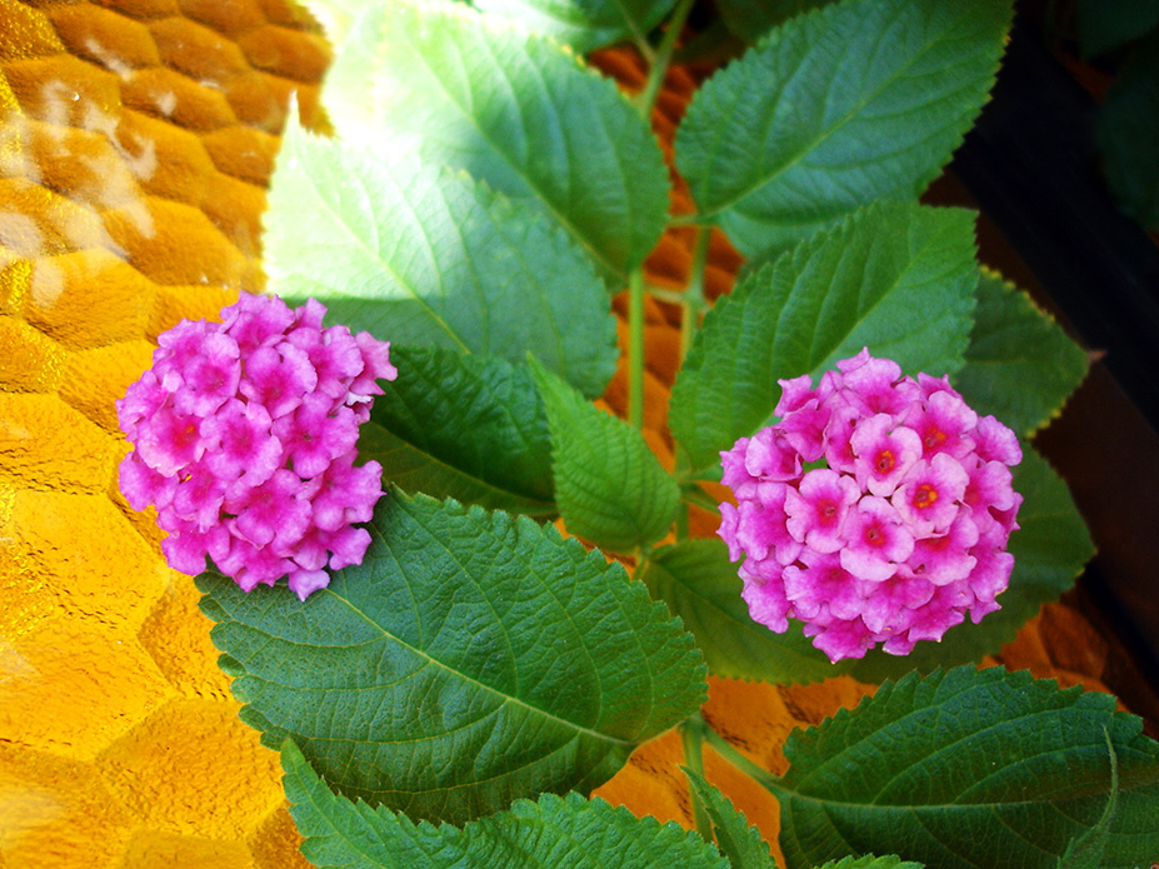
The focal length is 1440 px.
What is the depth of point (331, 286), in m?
0.186
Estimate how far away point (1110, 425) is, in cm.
22.0
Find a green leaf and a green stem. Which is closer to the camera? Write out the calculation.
Green leaf: at (459, 660), depth ≈ 16.3 cm
Green stem: at (637, 349), depth ≈ 21.3 cm
Compare the depths: 16.3 < 21.3
Answer: green leaf
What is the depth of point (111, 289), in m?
0.177
